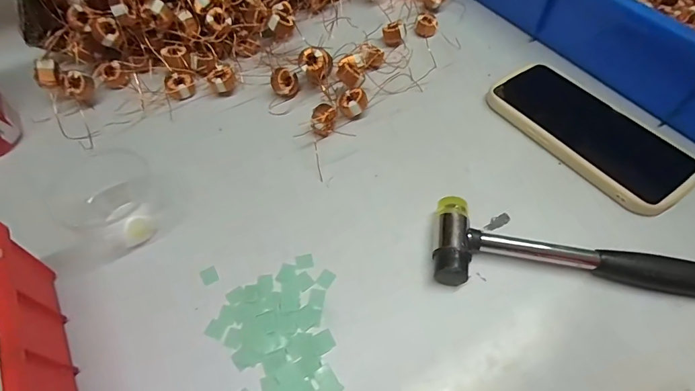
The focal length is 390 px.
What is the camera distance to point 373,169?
31.7 cm

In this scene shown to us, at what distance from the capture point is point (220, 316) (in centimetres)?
24.6

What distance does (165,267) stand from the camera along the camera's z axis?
0.264m

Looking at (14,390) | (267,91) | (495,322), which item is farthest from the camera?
(267,91)

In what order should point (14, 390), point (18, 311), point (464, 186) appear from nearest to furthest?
1. point (14, 390)
2. point (18, 311)
3. point (464, 186)

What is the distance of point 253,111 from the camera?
356 mm

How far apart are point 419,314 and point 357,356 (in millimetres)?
47

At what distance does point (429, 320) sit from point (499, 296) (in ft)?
0.163

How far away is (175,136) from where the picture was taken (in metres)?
0.333

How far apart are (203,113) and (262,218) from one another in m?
0.129

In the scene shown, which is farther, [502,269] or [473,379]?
[502,269]

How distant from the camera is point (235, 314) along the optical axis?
0.246m

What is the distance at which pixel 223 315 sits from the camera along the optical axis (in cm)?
24.6

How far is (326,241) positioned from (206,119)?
0.166 metres

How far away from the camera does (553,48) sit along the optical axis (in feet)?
1.319

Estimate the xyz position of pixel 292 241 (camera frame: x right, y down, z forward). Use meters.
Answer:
(-0.039, 0.033, 0.280)

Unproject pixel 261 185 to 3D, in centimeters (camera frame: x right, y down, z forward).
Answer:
(-6.8, -0.8, 31.0)

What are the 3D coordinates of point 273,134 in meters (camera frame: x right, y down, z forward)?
(-0.065, -0.053, 0.339)

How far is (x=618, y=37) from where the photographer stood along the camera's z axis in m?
0.343

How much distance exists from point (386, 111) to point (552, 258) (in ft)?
0.605

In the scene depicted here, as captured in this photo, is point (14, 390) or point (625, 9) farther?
point (625, 9)

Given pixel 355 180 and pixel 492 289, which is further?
pixel 355 180

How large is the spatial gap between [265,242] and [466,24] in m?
0.322
